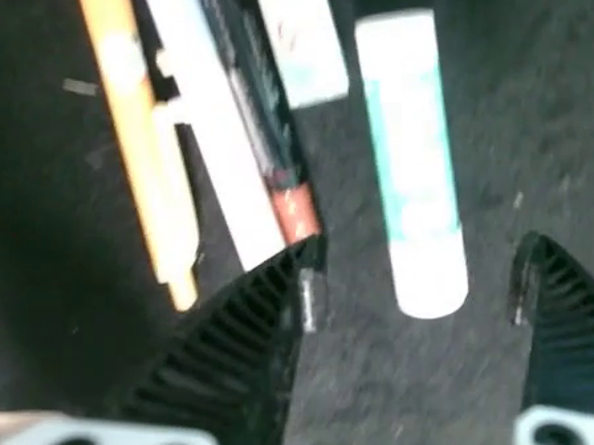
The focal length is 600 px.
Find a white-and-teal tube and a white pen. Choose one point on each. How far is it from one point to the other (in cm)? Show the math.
White-and-teal tube: pixel (413, 152), depth ≈ 16.5 cm
White pen: pixel (187, 73), depth ≈ 16.0 cm
Offset in the image plane ≈ 6.4 cm
Depth offset = 16.5 − 16.0 = 0.5 cm
Distance = √(offset in the image plane² + depth offset²) = √(6.4² + 0.5²) = 6.4 cm
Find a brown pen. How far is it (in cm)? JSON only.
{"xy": [220, 20], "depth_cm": 15.7}
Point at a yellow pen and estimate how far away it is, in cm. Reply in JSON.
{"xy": [122, 73], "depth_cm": 15.9}
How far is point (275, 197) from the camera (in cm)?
17.2
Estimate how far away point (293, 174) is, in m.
0.17
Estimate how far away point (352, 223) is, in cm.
18.0
